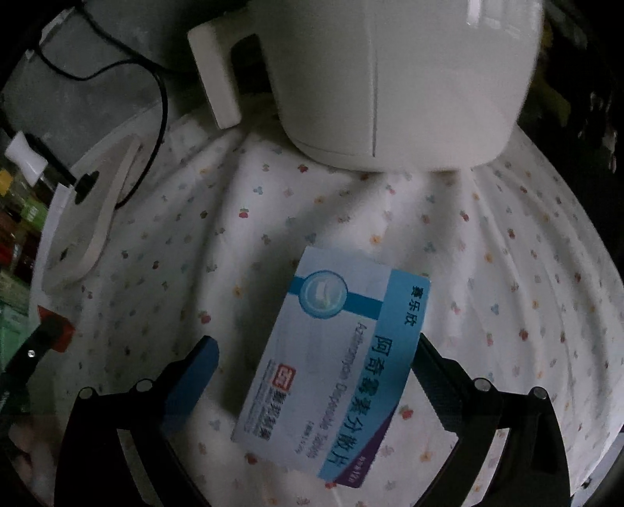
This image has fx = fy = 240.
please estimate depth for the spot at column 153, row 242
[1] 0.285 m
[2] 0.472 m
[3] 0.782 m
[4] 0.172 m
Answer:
4
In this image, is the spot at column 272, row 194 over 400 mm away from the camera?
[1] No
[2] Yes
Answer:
1
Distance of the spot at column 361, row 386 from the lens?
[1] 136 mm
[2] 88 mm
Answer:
2
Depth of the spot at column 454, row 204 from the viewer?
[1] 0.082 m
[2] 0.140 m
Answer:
2
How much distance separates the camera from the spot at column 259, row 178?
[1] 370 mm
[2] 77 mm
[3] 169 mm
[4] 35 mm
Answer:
3
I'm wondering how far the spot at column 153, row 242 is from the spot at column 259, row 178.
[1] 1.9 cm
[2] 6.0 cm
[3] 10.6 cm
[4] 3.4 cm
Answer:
3
